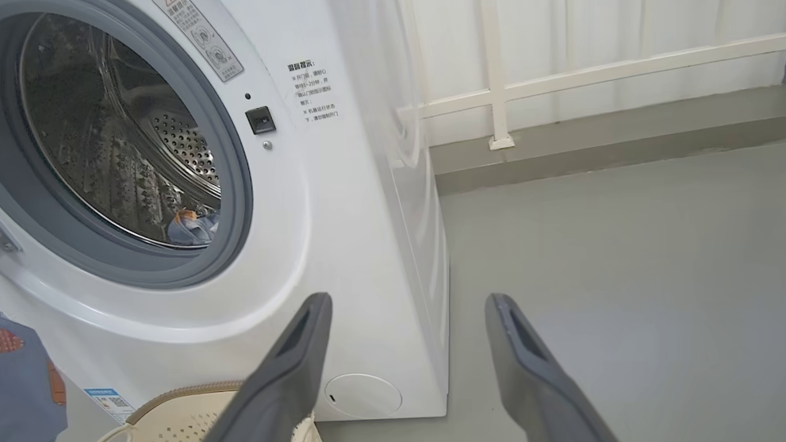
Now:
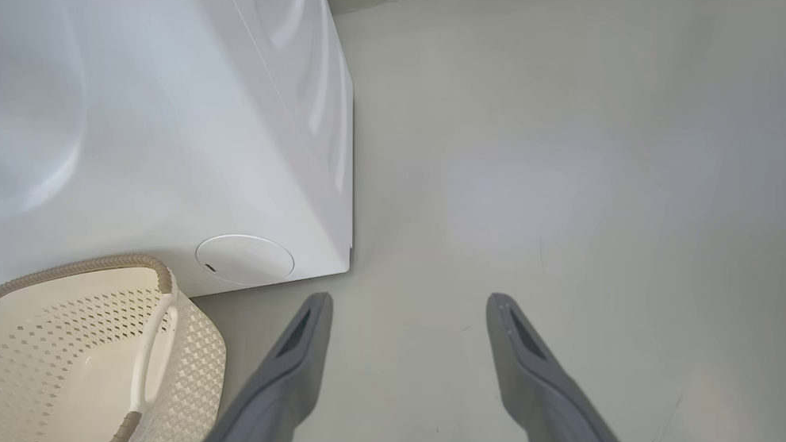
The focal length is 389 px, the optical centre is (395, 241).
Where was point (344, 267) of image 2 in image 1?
[442, 411]
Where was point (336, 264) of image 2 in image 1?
[436, 406]
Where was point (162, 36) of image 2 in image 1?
[364, 239]
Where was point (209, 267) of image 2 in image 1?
[331, 398]
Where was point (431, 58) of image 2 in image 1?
[516, 235]
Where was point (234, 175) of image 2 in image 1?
[377, 327]
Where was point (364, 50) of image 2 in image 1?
[457, 224]
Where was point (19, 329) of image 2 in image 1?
[167, 430]
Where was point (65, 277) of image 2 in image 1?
[220, 390]
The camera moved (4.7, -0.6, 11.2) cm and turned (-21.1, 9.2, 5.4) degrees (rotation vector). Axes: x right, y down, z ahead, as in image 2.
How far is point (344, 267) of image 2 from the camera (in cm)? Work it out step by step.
Match in image 1: (442, 411)
Lens distortion: small
Without the rotation = (442, 411) rotated by (21.1, -9.2, -5.4) degrees = (385, 255)
Parallax in x = 385 - 344 = 41 px
Pixels from centre = 385 - 395 = -10 px
Depth = (focal length * move right - pixels from centre * move ahead) / parallax = (389 * 4.7 - (-10) * 11.2) / 41 = (1828.3 - (-112)) / 41 = 1940.3 / 41 = 47.3 cm
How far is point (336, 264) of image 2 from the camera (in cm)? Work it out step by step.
Match in image 1: (436, 406)
Lens distortion: small
Without the rotation = (436, 406) rotated by (21.1, -9.2, -5.4) degrees = (380, 252)
Parallax in x = 380 - 336 = 44 px
Pixels from centre = 380 - 395 = -15 px
Depth = (focal length * move right - pixels from centre * move ahead) / parallax = (389 * 4.7 - (-15) * 11.2) / 44 = (1828.3 - (-168)) / 44 = 1996.3 / 44 = 45.4 cm
